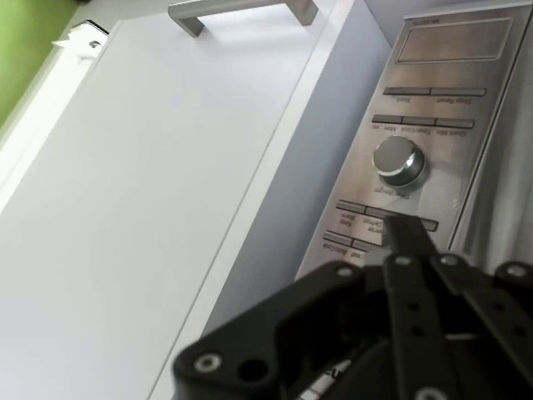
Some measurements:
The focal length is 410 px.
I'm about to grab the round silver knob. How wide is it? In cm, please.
3.1

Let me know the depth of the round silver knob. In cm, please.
23.1

